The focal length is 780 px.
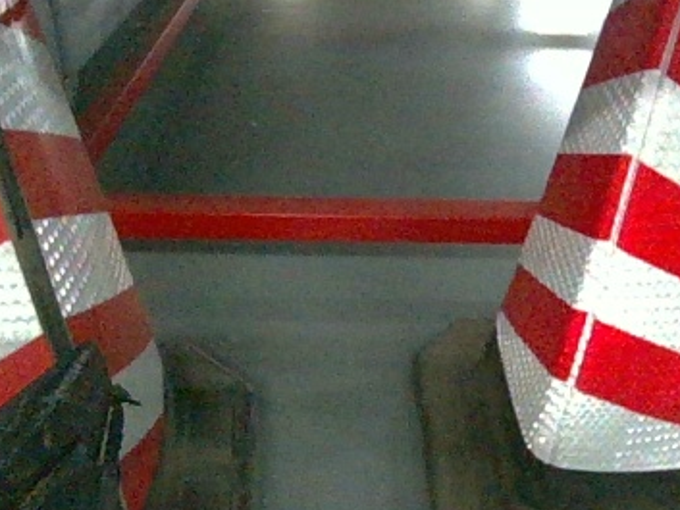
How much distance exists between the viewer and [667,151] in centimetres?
51.6

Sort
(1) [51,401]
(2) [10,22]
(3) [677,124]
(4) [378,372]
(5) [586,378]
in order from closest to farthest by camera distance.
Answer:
(1) [51,401], (2) [10,22], (3) [677,124], (5) [586,378], (4) [378,372]

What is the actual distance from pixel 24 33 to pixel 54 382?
1.410 ft

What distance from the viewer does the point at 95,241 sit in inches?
22.14

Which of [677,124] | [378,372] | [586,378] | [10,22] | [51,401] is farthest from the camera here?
[378,372]

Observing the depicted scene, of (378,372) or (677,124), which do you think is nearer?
(677,124)

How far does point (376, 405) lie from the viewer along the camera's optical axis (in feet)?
2.729

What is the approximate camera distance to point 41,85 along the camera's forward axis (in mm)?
487

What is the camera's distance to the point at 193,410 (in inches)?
29.63

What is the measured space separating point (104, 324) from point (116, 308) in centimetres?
2.8

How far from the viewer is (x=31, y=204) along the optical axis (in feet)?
1.540

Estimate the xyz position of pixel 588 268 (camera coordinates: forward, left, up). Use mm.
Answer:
(572, -184, -10)

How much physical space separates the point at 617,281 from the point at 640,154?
0.326 ft

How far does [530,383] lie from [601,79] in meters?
0.261

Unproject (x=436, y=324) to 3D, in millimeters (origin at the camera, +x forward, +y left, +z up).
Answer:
(936, -115, -82)

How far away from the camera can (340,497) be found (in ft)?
2.434

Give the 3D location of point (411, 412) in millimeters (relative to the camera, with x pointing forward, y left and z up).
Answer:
(824, -75, -164)

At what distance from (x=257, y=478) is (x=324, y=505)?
6.9cm

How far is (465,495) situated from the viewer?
70.8 centimetres

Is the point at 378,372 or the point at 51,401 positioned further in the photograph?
the point at 378,372

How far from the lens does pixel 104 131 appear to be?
1.078 metres

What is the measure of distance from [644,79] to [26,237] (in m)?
0.404

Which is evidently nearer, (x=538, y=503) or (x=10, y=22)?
(x=10, y=22)
